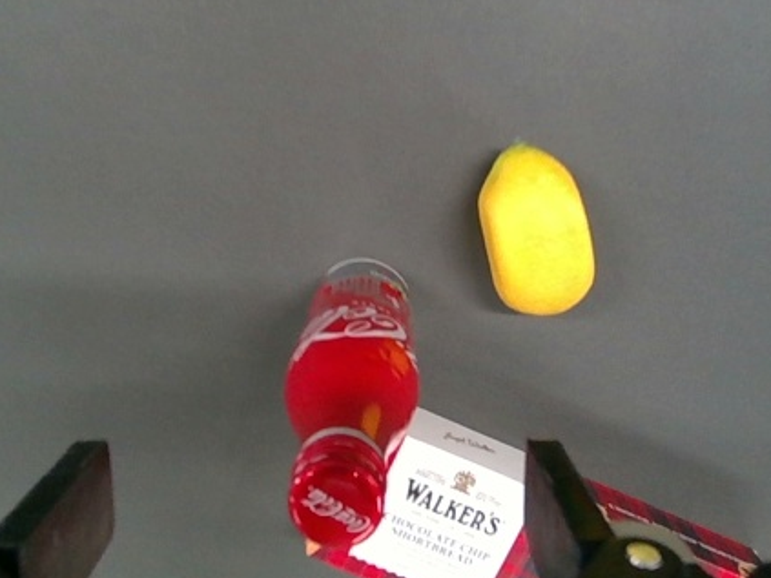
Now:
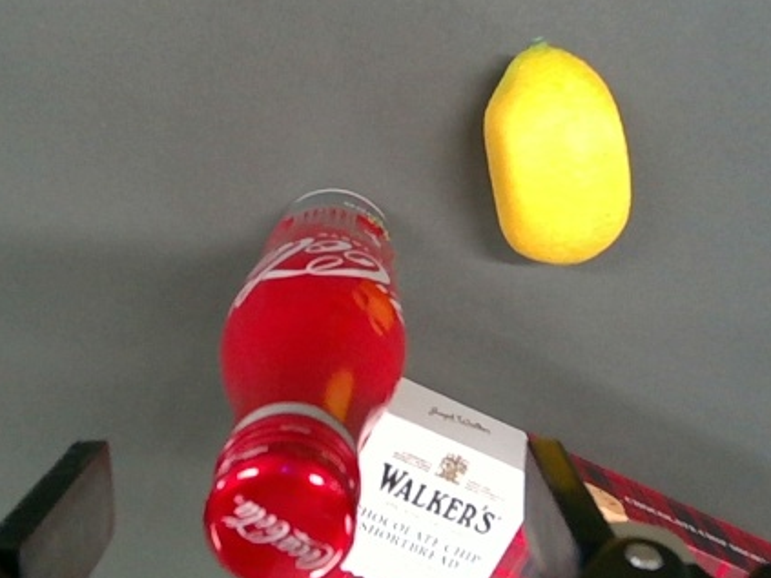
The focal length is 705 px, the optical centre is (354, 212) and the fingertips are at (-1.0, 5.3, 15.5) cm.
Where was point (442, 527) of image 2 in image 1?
[457, 530]
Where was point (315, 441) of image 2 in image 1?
[356, 451]
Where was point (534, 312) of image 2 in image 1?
[524, 353]
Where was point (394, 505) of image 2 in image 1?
[418, 513]
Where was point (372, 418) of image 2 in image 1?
[396, 438]
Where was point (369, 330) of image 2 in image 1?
[390, 375]
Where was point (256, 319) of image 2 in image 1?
[309, 370]
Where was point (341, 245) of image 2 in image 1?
[369, 311]
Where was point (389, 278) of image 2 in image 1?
[405, 333]
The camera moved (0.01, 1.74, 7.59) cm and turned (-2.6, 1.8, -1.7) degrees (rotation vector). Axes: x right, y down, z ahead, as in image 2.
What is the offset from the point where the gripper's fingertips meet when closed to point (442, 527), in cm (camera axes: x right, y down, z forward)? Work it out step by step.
In image 1: (457, 530)
Lens distortion: small
Without the rotation = (457, 530) rotated by (2.6, -1.8, 1.7) degrees = (424, 494)
Shift in y = 494 − 527 = -33 px
Pixels from centre = 494 − 212 = 282 px
Depth = (focal length × move down − pixels from centre × move ahead) / shift = (705 × 1.74 − 282 × 7.59) / (-33) = (1226.7 − 2140.38) / (-33) = -913.68 / (-33) = 27.7 cm
Right of the camera ≈ 3.4 cm
Down from the camera ≈ 12.5 cm
Offset = (right, down, depth) − fingertips = (3.4, 12.5, 27.7) − (-1.0, 5.3, 15.5) = (4.4, 7.2, 12.2) cm
Between the fingers? no
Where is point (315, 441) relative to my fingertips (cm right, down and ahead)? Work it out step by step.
In image 1: (356, 451)
Lens distortion: small
Without the rotation = (356, 451) rotated by (2.6, -1.8, 1.7) degrees = (327, 416)
Shift in y = 416 − 441 = -25 px
Pixels from centre = 416 − 212 = 204 px
Depth = (focal length × move down − pixels from centre × move ahead) / shift = (705 × 1.74 − 204 × 7.59) / (-25) = (1226.7 − 1548.36) / (-25) = -321.66 / (-25) = 12.9 cm
Right of the camera = (x − centre x) × depth / focal length = (315 − 354) × 12.9 / 705 = -0.7 cm
Down from the camera = (y − centre y) × depth / focal length = (441 − 212) × 12.9 / 705 = 4.2 cm
Offset = (right, down, depth) − fingertips = (-0.7, 4.2, 12.9) − (-1.0, 5.3, 15.5) = (0.3, -1.1, -2.6) cm
Between the fingers? maybe
